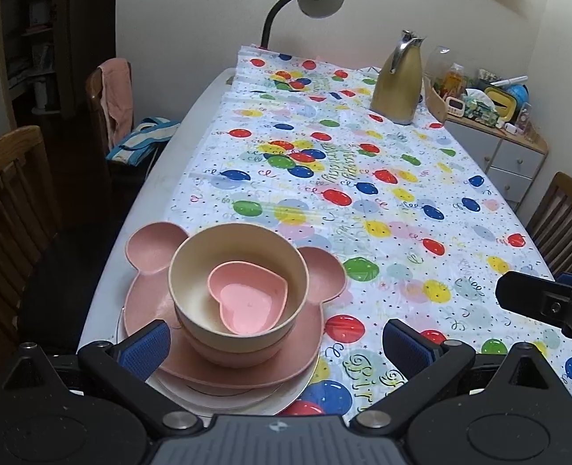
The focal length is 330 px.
Question: Who's farther from the camera here, the spot at pixel (x=403, y=451) or the spot at pixel (x=112, y=110)? Use a full sentence.
Answer: Measured from the camera, the farther of the spot at pixel (x=403, y=451) and the spot at pixel (x=112, y=110) is the spot at pixel (x=112, y=110).

Question: At what distance from the camera does the spot at pixel (x=222, y=54) appear? Round it. Use a full sentence.
Answer: The camera sees the spot at pixel (x=222, y=54) at a depth of 1.17 m.

Question: How far is the spot at pixel (x=432, y=35) from me, looking through this camera? Round it. Use a full sentence.
Answer: The estimated depth of the spot at pixel (x=432, y=35) from the camera is 1.11 m.

Question: How far is the spot at pixel (x=28, y=326) from where the picture was taken? Round it. Use a full sentence.
Answer: From where the picture was taken, the spot at pixel (x=28, y=326) is about 0.59 m away.

Question: the spot at pixel (x=488, y=273) or the spot at pixel (x=109, y=360) nearer to camera
Use a full sentence.
Answer: The spot at pixel (x=488, y=273) and the spot at pixel (x=109, y=360) differ in depth, and the closer of them is the spot at pixel (x=109, y=360).

